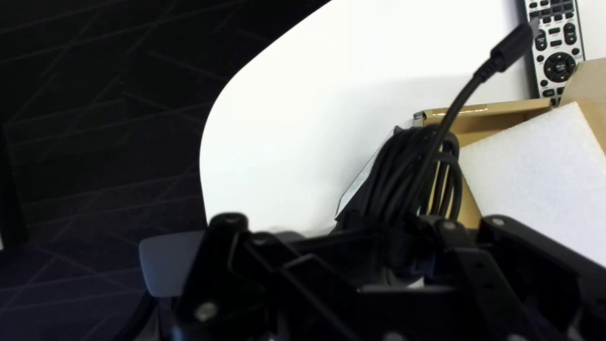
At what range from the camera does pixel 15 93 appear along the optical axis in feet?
4.271

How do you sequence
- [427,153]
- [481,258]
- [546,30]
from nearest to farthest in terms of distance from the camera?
[481,258] → [427,153] → [546,30]

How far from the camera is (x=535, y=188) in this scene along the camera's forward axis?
1.072 feet

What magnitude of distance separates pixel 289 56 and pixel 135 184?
3.466 feet

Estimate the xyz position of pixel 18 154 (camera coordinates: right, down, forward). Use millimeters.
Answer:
(-1093, -69, 1324)

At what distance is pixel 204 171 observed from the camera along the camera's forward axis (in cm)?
44.8

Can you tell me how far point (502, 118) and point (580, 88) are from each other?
3.28 inches

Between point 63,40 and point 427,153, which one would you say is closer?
point 427,153

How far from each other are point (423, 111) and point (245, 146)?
21.5 centimetres

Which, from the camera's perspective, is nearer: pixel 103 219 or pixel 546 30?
pixel 546 30

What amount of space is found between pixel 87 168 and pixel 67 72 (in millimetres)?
354

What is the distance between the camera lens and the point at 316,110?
1.388 feet

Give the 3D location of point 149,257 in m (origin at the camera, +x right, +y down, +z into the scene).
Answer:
(-0.266, 0.145, 0.593)

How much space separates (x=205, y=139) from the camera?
0.442 metres

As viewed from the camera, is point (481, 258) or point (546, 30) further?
point (546, 30)

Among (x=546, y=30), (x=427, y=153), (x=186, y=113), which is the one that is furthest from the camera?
(x=186, y=113)

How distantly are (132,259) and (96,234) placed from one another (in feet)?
0.554

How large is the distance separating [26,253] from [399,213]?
66.14 inches

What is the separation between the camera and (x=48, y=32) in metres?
1.260

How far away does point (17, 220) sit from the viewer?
1.338 metres

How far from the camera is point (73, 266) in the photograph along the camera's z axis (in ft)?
4.366

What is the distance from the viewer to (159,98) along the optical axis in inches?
48.64

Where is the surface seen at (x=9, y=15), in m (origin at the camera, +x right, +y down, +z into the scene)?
(-1.084, -0.575, 1.276)
